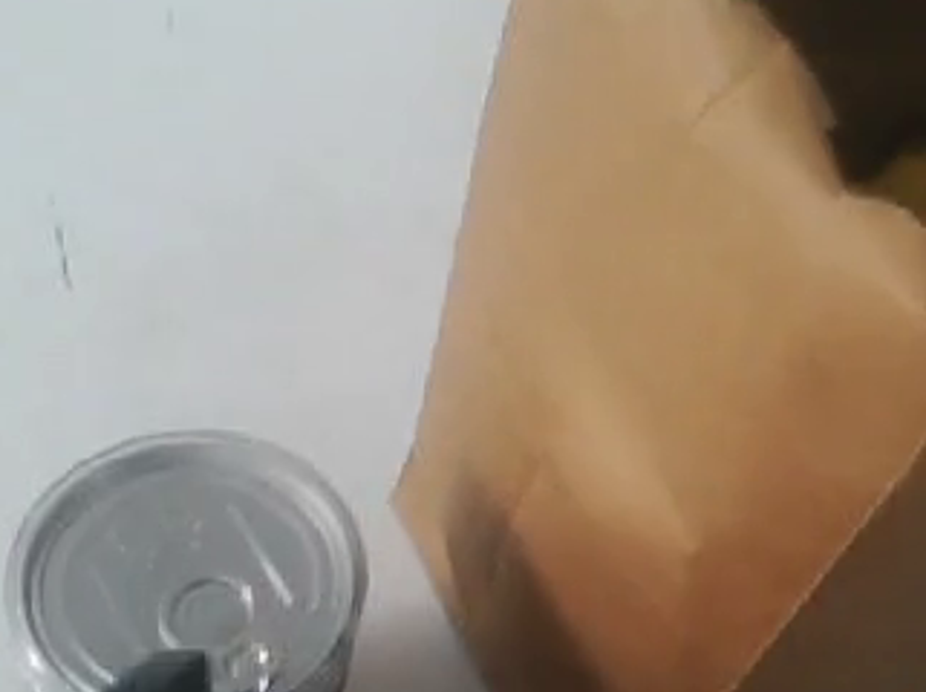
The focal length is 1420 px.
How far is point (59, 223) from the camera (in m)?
0.509
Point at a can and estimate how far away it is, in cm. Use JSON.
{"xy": [191, 586], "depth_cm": 30.9}
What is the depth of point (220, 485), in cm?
32.5
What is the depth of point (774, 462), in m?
0.266
